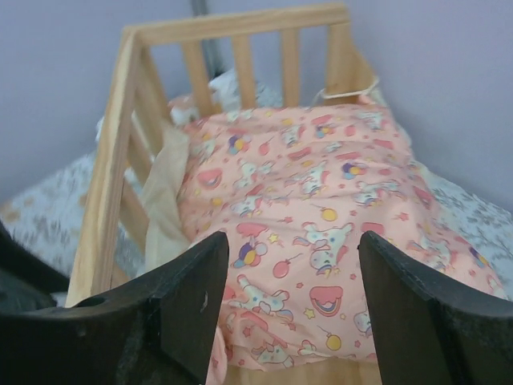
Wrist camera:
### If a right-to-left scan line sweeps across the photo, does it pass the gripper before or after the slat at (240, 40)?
before

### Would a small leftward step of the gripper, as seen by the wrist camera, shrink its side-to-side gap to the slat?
yes

